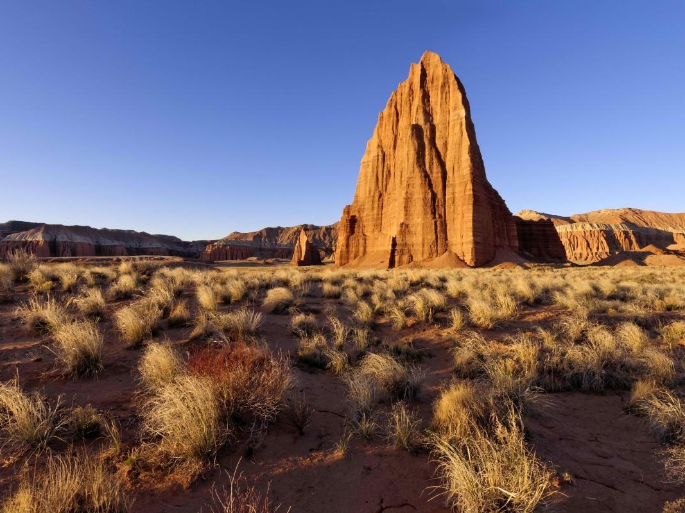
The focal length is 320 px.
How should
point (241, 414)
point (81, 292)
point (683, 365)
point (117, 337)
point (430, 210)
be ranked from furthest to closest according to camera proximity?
point (430, 210) > point (81, 292) > point (117, 337) > point (683, 365) > point (241, 414)

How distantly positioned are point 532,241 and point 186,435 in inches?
2204

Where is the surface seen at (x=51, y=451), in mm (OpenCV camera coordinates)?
(-2736, 1826, 2913)

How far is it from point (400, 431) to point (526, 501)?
1.26 metres

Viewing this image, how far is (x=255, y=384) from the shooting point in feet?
12.9

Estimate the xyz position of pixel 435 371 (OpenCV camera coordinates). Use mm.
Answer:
(1646, 2049, 5764)

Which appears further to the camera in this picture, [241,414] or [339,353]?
[339,353]

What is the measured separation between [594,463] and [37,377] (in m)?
7.23

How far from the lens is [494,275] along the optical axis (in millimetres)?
20753

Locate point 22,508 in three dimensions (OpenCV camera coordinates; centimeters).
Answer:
(-211, 166, 204)

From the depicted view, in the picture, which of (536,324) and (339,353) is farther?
(536,324)

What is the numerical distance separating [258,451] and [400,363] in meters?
2.90

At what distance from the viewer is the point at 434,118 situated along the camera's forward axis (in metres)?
44.2

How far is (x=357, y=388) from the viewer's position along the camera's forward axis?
4.22 m

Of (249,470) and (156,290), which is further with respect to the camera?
(156,290)

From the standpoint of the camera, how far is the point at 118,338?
650 cm

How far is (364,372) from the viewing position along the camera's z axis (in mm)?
4948

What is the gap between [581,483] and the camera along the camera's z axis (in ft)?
10.0

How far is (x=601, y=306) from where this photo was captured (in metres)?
9.92

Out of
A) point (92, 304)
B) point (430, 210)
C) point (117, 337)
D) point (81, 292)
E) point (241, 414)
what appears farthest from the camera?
point (430, 210)

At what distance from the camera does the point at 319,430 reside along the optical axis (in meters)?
3.84

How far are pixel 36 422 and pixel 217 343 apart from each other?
9.43 ft

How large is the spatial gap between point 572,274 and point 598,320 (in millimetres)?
16345
